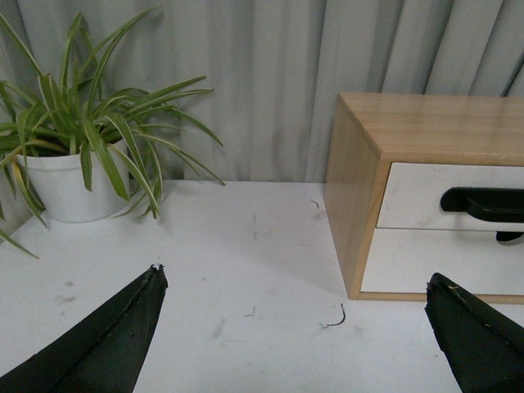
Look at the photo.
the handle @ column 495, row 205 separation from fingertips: 0.31 meters.
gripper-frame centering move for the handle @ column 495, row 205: Right by 0.22 meters, down by 0.09 meters.
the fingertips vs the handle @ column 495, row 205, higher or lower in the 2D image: Lower.
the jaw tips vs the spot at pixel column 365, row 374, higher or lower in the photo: Higher.
